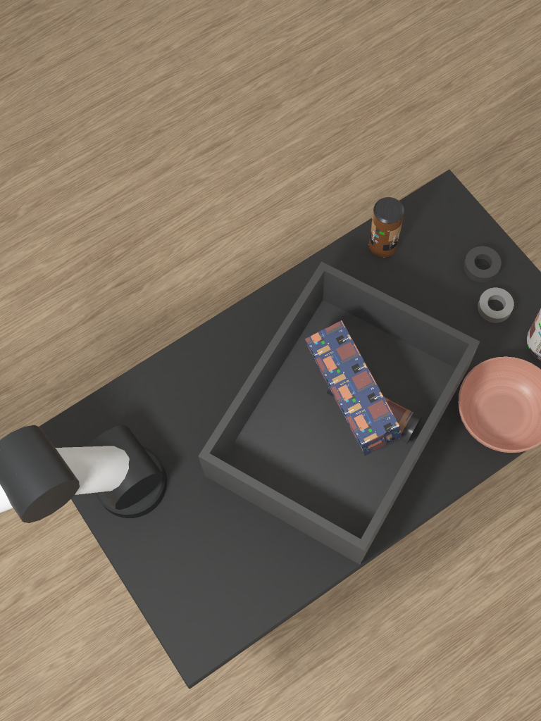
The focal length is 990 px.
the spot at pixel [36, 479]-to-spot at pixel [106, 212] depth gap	1.34 meters
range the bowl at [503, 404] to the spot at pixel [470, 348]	0.15 meters
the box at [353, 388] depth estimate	1.61 meters
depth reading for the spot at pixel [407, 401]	1.73 meters
